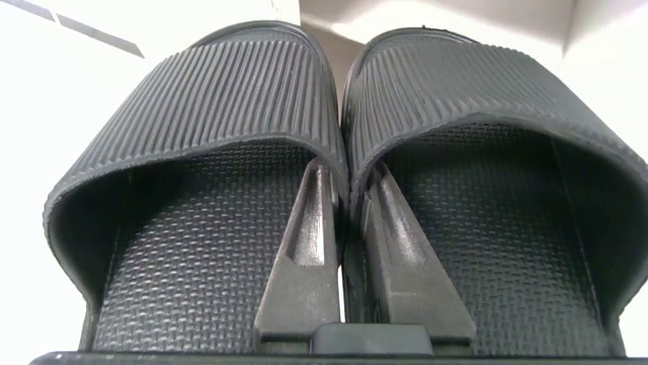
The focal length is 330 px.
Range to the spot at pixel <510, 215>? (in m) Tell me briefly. From the viewpoint of this photo, the spot at pixel <510, 215> is 0.118 m away.
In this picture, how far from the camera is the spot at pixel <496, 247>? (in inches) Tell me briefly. Measured from the camera, the spot at pixel <496, 247> is 4.4 in away.
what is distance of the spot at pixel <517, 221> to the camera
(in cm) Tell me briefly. The camera sees the spot at pixel <517, 221> at a depth of 11.7 cm.
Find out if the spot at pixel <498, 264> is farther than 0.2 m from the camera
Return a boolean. False
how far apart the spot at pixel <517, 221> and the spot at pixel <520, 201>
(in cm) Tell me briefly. Going straight from the spot at pixel <517, 221> to the spot at pixel <520, 201> covers 0.8 cm.
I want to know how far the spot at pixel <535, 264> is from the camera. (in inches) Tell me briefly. The range from the camera to the spot at pixel <535, 264> is 4.3 in.
